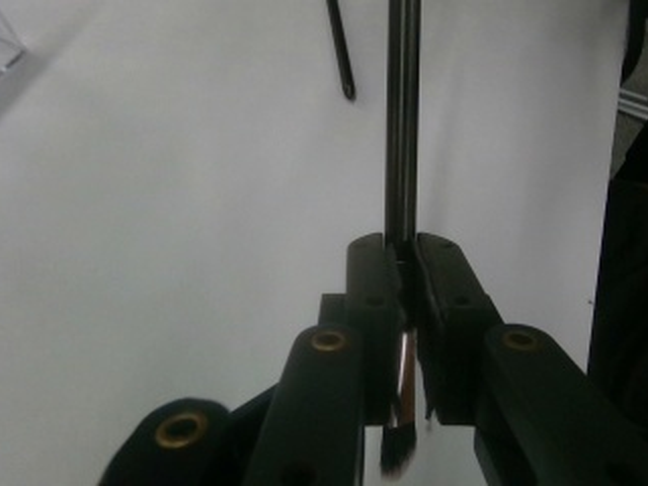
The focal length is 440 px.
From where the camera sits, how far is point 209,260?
0.680 feet

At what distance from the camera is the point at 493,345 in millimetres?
64

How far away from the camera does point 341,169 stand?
0.23 meters

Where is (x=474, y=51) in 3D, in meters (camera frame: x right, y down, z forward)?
(0.097, -0.123, 0.275)

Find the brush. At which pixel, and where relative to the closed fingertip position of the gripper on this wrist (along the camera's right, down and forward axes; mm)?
(399, 122), offset (-3, -32, -25)

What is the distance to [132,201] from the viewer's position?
218 mm

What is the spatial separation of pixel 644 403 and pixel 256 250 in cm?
23.5

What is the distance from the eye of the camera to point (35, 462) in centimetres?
17.0

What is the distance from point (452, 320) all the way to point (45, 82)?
26.3 centimetres

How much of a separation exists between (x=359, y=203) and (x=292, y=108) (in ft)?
0.23

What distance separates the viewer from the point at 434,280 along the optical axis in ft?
0.27

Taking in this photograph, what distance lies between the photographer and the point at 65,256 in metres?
0.20

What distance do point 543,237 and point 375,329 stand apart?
0.18 meters

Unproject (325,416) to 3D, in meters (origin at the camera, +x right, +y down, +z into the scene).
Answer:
(0.000, 0.021, 0.054)

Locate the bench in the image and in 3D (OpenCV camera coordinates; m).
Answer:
(134, 252), at (-0.086, 0.004, 0.207)

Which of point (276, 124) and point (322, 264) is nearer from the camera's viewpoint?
point (322, 264)

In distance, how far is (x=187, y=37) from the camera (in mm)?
266

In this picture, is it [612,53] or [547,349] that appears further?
[612,53]

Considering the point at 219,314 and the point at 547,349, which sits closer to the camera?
the point at 547,349
